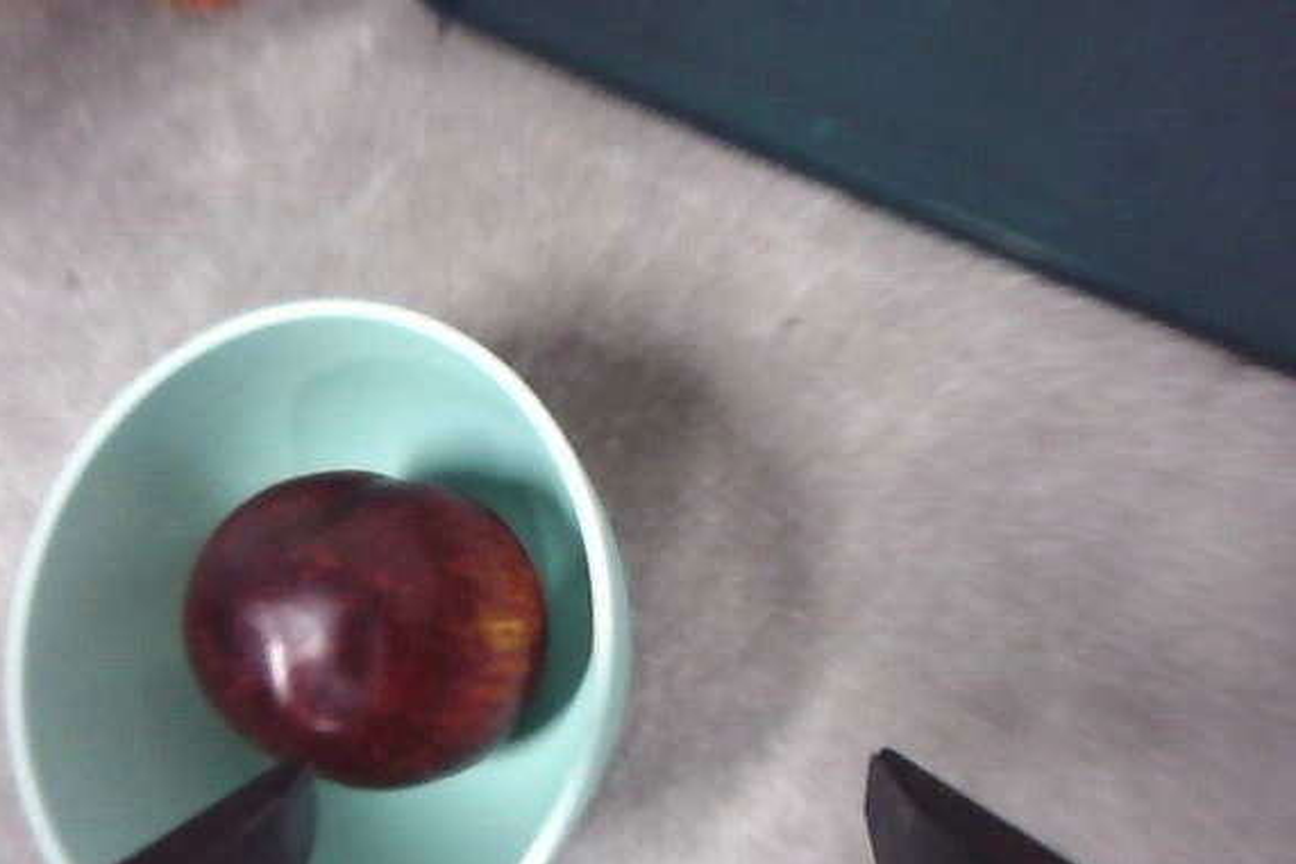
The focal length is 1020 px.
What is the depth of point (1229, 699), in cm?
17.3
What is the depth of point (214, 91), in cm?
27.4
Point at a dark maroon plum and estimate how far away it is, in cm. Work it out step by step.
Position in the image: (366, 617)
Opposite edges: (189, 592), (538, 666)
Size in the image = sqrt((538 - 189)^2 + (666 - 592)^2) = 357 px
Physical size: about 6.3 cm
Depth = focal length * physical size / size in the image = 1020 * 6.3 / 357 = 18.0 cm
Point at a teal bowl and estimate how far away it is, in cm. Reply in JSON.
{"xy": [300, 386], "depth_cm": 20.6}
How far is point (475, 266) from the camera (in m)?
0.238
